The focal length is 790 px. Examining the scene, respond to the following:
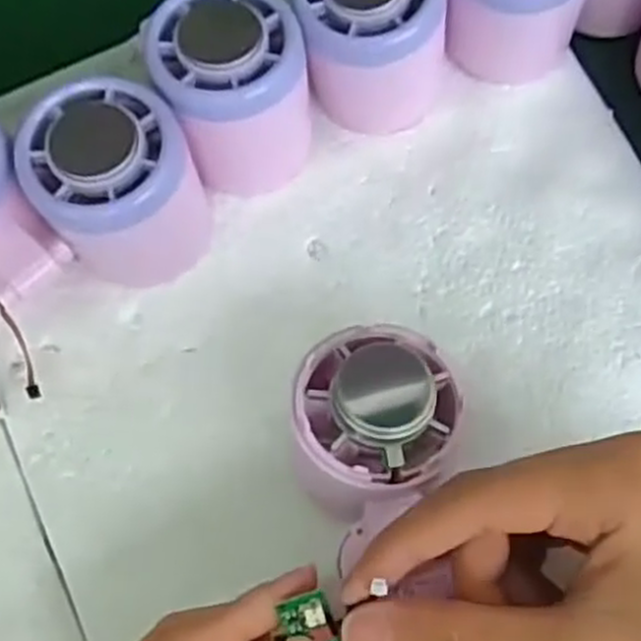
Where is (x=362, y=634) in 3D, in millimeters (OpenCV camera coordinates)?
(11, 87, 208)

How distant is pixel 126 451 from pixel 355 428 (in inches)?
4.16

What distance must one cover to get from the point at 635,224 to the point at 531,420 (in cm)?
9.3

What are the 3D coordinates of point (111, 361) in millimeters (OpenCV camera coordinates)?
(-80, 17, 312)

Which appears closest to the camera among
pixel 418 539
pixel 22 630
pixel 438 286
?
pixel 418 539

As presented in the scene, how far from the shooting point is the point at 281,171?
0.330 m

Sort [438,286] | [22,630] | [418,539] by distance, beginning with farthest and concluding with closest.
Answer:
[438,286] → [22,630] → [418,539]

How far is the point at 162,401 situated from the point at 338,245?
9.2 cm

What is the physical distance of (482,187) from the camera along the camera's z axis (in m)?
0.327

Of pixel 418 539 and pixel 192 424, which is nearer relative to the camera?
pixel 418 539

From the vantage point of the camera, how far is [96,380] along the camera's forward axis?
0.309 metres

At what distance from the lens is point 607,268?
30.8cm

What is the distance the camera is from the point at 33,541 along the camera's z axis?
28.8 cm

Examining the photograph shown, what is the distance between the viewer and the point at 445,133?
33.8cm

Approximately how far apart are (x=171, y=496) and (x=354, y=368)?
0.098 meters

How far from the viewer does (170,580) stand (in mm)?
283

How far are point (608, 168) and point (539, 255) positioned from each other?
0.160ft

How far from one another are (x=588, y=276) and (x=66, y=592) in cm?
23.0

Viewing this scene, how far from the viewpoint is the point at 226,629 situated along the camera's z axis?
22.3 cm

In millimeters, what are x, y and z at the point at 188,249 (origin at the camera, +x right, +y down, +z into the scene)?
(-52, -27, 325)

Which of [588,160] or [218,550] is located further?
[588,160]

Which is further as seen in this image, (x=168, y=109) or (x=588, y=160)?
(x=588, y=160)

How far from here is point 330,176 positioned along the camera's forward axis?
0.334 metres
